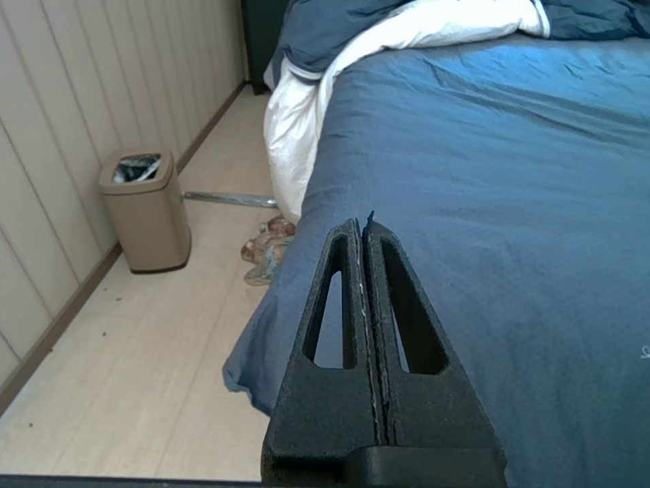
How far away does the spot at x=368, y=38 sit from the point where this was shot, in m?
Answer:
Around 0.874 metres.
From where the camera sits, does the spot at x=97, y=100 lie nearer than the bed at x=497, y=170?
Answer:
No.
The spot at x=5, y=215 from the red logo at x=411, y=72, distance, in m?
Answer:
I can't spot any red logo.
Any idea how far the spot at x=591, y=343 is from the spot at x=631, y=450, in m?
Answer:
Around 0.102 metres.
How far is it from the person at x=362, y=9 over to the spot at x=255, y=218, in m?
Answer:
I can't spot any person.
